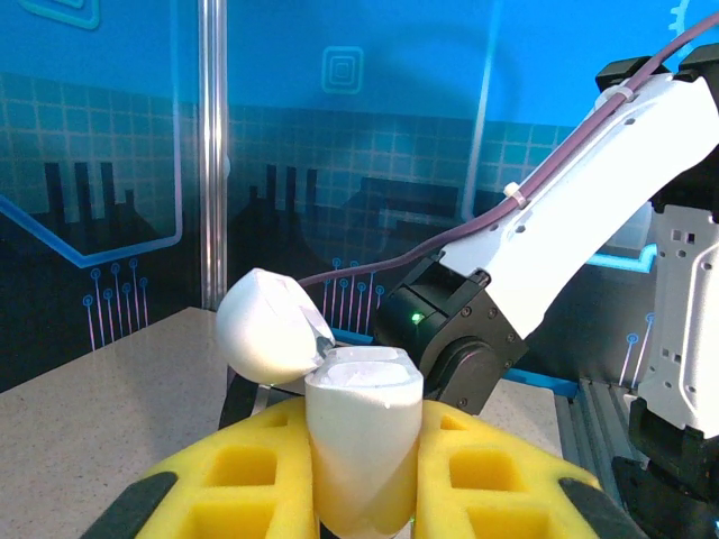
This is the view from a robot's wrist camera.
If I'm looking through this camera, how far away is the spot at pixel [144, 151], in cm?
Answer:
72.8 cm
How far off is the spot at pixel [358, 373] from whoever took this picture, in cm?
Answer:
7.3 cm
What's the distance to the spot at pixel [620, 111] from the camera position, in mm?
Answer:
265 mm
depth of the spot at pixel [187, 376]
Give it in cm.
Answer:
64.6 cm
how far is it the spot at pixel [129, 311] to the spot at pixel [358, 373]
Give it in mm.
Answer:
791 mm
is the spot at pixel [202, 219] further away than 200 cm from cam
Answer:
No
